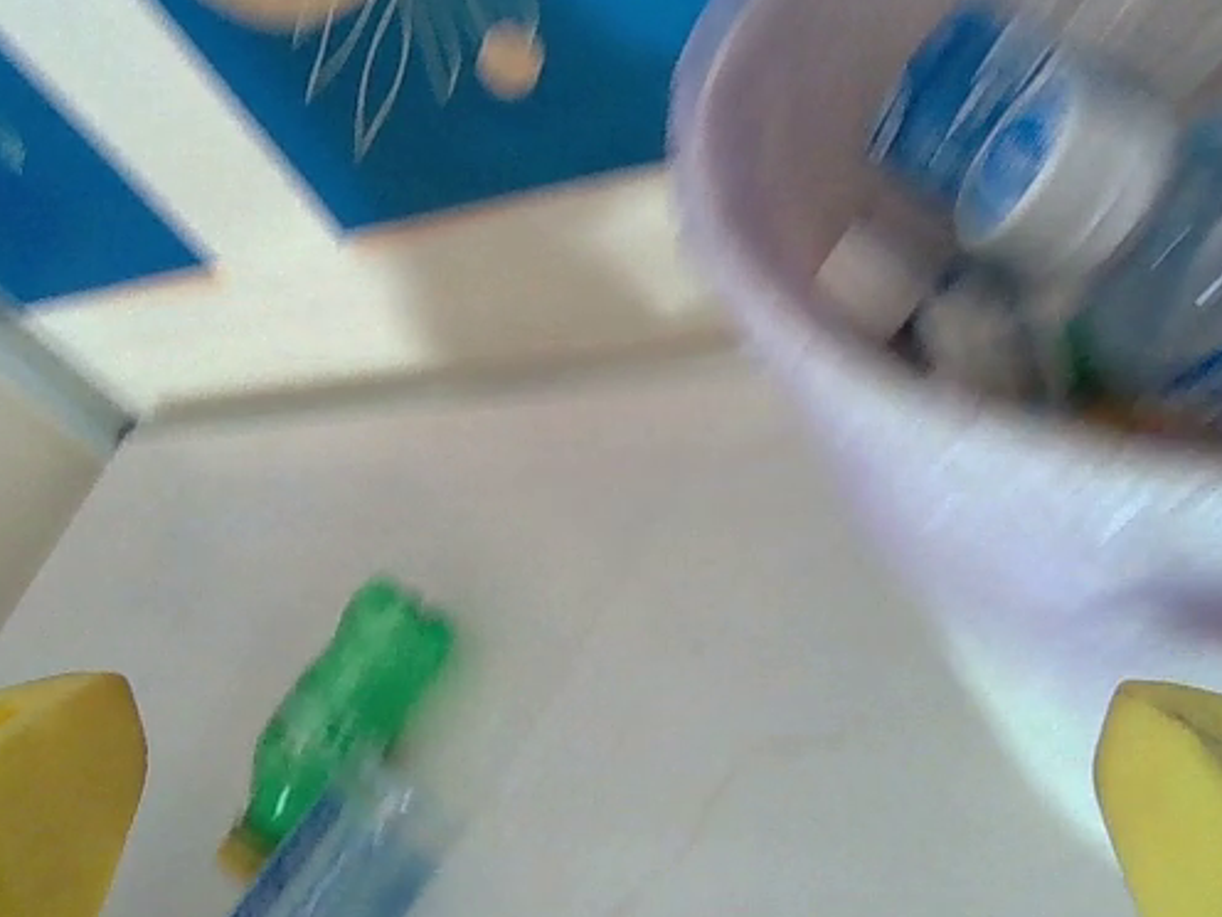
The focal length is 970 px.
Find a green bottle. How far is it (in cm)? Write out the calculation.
Position in the image: (346, 713)
Opposite edges: (289, 694), (379, 755)
Apparent span = sqrt((379 - 289)**2 + (755 - 694)**2) = 109 px
Real span ~ 5.6 cm
Distance from the camera = focal length * real span / apparent span = 970 * 5.6 / 109 = 49.8 cm
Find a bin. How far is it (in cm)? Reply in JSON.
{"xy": [1080, 558], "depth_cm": 15.2}
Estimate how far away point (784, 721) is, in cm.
44.4
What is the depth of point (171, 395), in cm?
88.2
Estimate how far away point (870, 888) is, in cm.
38.4
